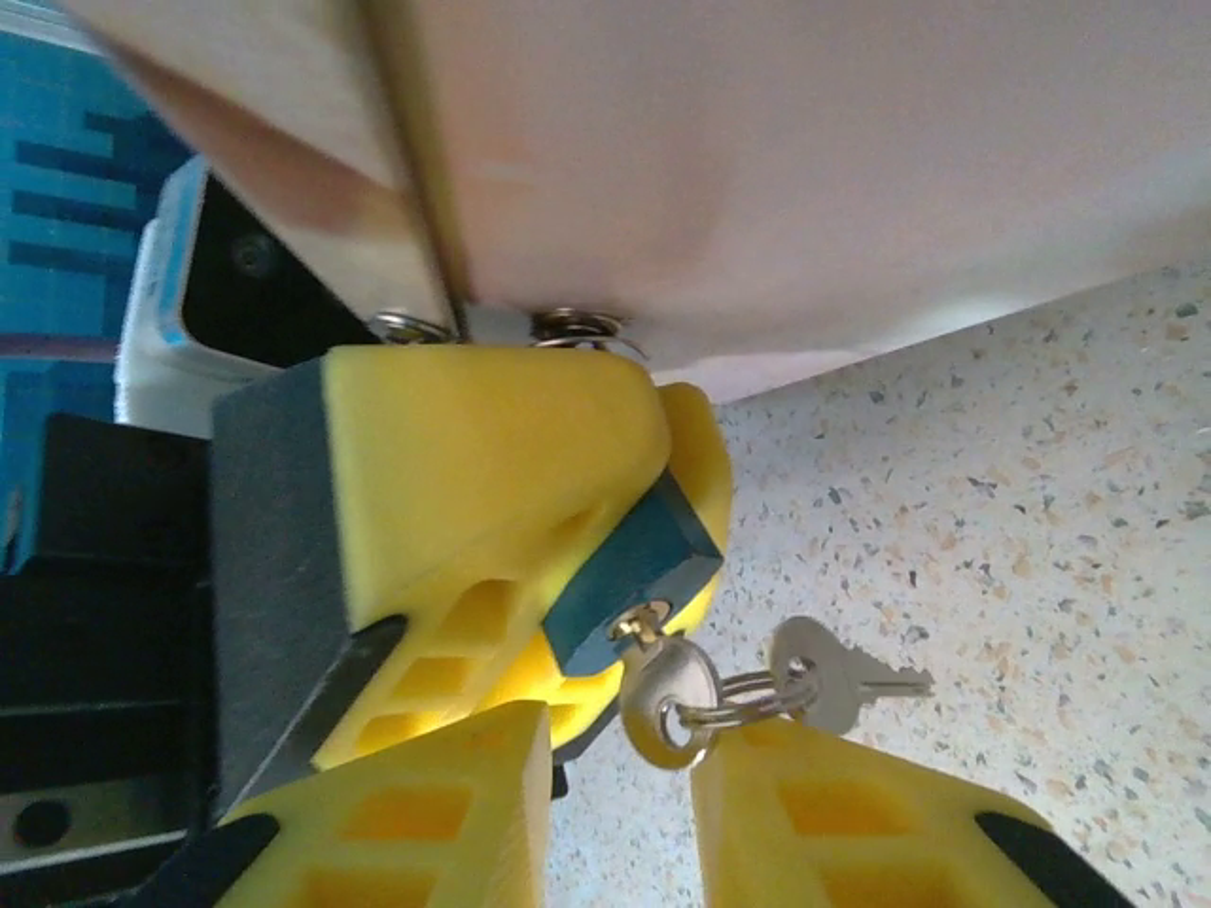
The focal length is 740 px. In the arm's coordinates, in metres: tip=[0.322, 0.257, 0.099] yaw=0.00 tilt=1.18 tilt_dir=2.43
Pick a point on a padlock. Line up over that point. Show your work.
Padlock: at (634, 551)
Spot straight below the gripper: (1050, 690)
Error right in the picture ≈ 0.014 m (as if seen from straight overhead; perspective puts the point's pixel left of the landing spot)
Error up in the picture ≈ 0.022 m
Picture right, in the arm's axes = (cos(yaw), sin(yaw)) = (cos(0.00), sin(0.00)) = (1.000, 0.000)
Picture up, in the arm's axes = (-sin(yaw), cos(yaw)) = (0.000, 1.000)
Move = error right × picture right + error up × picture up = 0.014 × (1.000, 0.000) + 0.022 × (0.000, 1.000) = (0.014, 0.022) m
Target = tip + move = (0.322, 0.257) + (0.014, 0.022) = (0.336, 0.279) m
Length of the move = √(0.014² + 0.022²) = 0.026 m
Already lined up (within 0.02 m)? 0.026 ≥ 0.02, so no
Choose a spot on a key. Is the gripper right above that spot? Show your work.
Key: at (663, 695)
Spot straight below the gripper: (1050, 690)
Error right in the picture ≈ 0.012 m (as if seen from straight overhead; perspective puts the point's pixel left of the landing spot)
Error up in the picture ≈ 0.006 m
Picture right, in the arm's axes = (cos(yaw), sin(yaw)) = (cos(0.00), sin(0.00)) = (1.000, 0.000)
Picture up, in the arm's axes = (-sin(yaw), cos(yaw)) = (0.000, 1.000)
Move = error right × picture right + error up × picture up = 0.012 × (1.000, 0.000) + 0.006 × (0.000, 1.000) = (0.012, 0.006) m
Target = tip + move = (0.322, 0.257) + (0.012, 0.006) = (0.334, 0.263) m
Length of the move = √(0.012² + 0.006²) = 0.013 m
Lined up (within 0.02 m)? 0.013 < 0.02, so yes
